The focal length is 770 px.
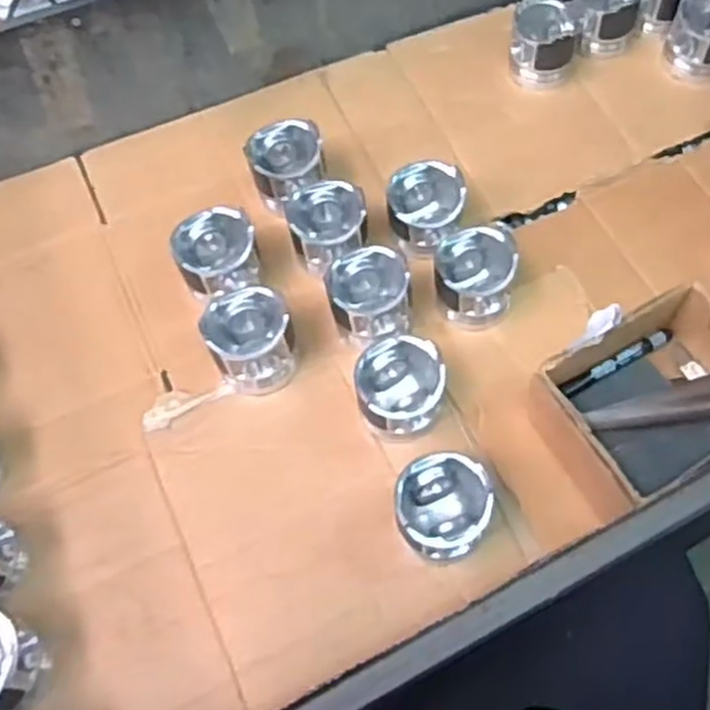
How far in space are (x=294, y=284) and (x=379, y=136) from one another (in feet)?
0.72

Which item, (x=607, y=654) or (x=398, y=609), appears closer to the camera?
(x=607, y=654)

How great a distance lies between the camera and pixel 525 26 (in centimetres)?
89.6

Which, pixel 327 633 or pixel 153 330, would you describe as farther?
pixel 153 330

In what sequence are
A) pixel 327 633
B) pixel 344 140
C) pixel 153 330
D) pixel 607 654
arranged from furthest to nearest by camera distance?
pixel 344 140 → pixel 153 330 → pixel 327 633 → pixel 607 654

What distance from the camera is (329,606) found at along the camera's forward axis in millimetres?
704

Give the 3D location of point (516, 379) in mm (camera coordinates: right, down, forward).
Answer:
(166, 22, 764)

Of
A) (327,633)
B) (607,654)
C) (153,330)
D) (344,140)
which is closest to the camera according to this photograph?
(607,654)

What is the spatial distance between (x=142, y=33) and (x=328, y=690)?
71.0 cm

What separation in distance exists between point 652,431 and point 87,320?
23.18 inches

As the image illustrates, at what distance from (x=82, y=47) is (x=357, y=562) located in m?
0.62

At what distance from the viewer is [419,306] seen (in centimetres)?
81.4

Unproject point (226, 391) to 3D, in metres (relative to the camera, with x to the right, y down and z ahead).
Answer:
(-0.126, 0.033, 0.804)

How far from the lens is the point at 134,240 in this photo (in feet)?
2.97

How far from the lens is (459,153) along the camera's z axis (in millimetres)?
941

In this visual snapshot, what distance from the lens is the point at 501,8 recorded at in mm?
981

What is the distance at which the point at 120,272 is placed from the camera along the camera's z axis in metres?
0.88

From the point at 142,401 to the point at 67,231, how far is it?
0.24 meters

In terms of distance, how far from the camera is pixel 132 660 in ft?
2.27

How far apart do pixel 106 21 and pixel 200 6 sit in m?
0.10

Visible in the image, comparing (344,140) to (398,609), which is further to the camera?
(344,140)

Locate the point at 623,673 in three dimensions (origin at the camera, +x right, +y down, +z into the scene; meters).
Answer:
(0.224, 0.258, 0.630)

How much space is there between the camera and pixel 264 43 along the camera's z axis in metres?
0.94
